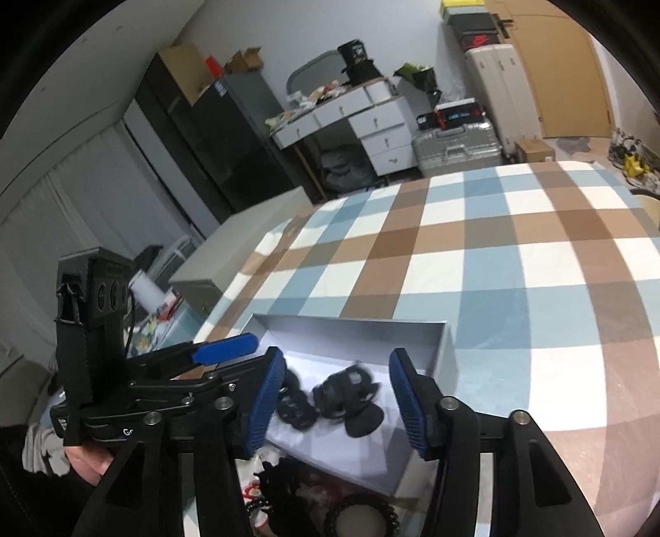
<question>Would the chunkier black hair clip seen at (351,397) be farther from the viewpoint than the spot at pixel (271,402)? Write 1 for yes and 0 for no.</question>
<answer>1</answer>
<question>Estimate how far from the lens the spot at pixel (298,327) is. Give it in cm. Tell me briefly.</question>
<answer>Estimated at 21.5 centimetres.</answer>
<question>Verify: the spot at pixel (159,249) has smaller depth from the camera than the spot at pixel (504,350). Write 1 for yes and 0 for no.</question>
<answer>0</answer>
<question>Can you measure the chunkier black hair clip seen at (351,397) to the spot at pixel (298,327)? Give it in cm. Tell me briefly.</question>
<answer>About 8.5 centimetres apart.</answer>
